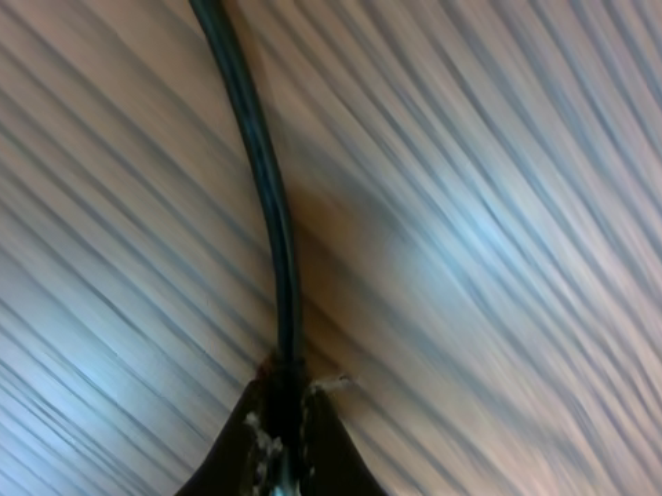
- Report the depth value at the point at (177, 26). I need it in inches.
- 2.8 in
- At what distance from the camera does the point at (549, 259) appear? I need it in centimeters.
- 8.9 cm
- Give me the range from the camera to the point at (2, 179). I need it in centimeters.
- 7.7 cm
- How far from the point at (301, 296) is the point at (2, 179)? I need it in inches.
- 2.3 in
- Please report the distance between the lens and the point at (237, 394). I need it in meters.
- 0.094 m
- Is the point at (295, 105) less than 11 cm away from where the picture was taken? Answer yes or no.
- yes
